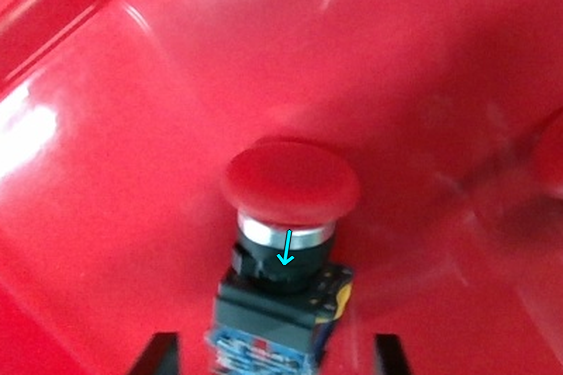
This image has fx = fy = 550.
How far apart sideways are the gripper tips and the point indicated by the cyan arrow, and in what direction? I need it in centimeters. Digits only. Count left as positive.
-0.3
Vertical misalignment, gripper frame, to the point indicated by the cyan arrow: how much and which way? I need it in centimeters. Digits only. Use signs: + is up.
3.3
